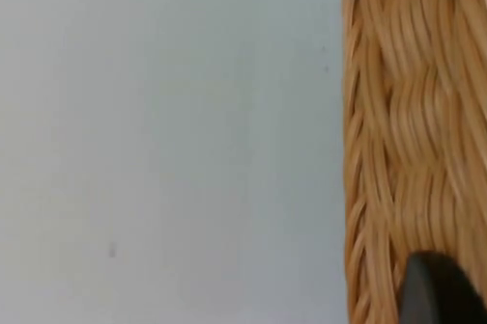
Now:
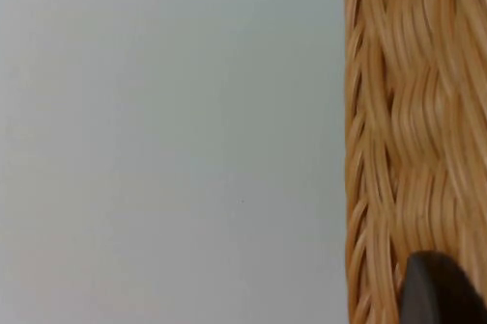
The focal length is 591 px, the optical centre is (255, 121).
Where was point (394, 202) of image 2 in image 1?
moved
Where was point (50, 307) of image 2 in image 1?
out of view
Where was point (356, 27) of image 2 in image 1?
moved
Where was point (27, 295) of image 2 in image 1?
out of view
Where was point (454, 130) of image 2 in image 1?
moved
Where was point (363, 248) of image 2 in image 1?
moved
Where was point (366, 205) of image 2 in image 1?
moved
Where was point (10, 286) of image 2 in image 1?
out of view
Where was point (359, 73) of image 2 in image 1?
moved
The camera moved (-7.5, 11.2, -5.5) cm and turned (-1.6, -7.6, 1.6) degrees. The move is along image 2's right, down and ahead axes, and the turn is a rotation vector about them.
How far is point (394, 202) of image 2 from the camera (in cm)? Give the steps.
In image 1: it moved, so can't triangulate
Estimated depth ≈ 12.1 cm
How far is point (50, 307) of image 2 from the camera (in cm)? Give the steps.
In image 1: out of view, so can't triangulate
Estimated depth ≈ 23.1 cm
